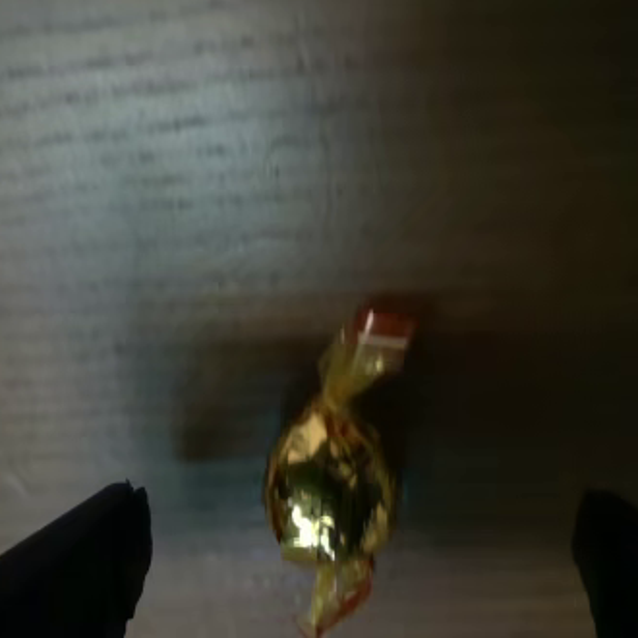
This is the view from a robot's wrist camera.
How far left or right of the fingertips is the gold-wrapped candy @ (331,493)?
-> 6 mm to the left
